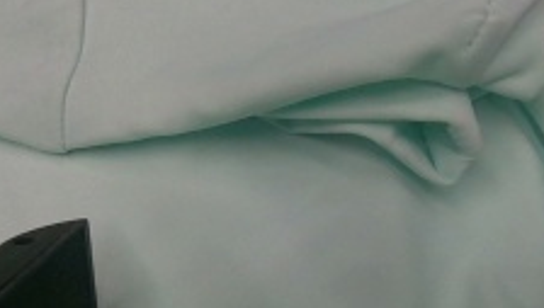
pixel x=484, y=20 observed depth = 0.080 m
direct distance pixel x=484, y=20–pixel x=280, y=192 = 0.042 m
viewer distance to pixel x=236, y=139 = 0.097 m
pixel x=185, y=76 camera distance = 0.101 m
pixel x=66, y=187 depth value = 0.097 m
